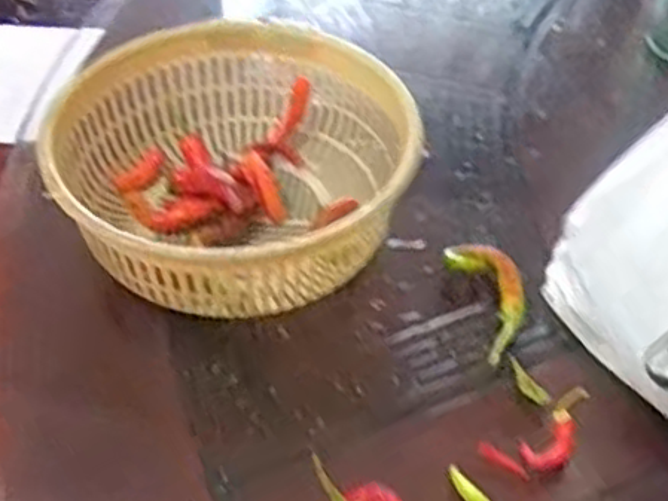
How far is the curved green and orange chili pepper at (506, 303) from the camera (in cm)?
48.9
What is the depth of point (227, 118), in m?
0.477
